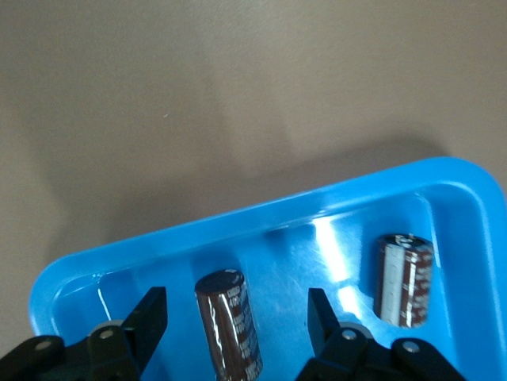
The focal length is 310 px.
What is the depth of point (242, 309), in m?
0.17
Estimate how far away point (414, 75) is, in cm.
17.6
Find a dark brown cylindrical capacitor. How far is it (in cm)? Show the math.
Location: (220, 291)
Endpoints: (206, 332), (253, 321)
Apparent span = √((253 − 206)² + (332 − 321)²) = 48 px
Real span ≈ 2.8 cm
Depth = focal length × real span / apparent span = 310 × 2.8 / 48 = 18.1 cm
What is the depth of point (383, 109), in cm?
18.0
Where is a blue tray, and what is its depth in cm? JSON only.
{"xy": [293, 244], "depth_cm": 19.1}
